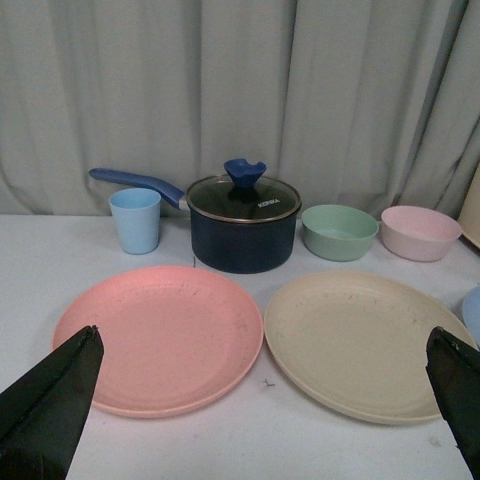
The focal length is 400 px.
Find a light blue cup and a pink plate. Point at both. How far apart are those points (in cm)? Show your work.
Light blue cup: pixel (134, 205), depth ≈ 62.2 cm
Pink plate: pixel (181, 329), depth ≈ 47.3 cm
Offset in the image plane ≈ 18.4 cm
Depth offset = 62.2 - 47.3 = 14.9 cm
Straight-line distance = √(offset in the image plane² + depth offset²) = √(18.4² + 14.9²) = 23.7 cm
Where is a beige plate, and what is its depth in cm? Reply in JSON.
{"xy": [347, 332], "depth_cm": 46.4}
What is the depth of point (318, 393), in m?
0.370
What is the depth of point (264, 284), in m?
0.559
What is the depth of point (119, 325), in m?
0.475
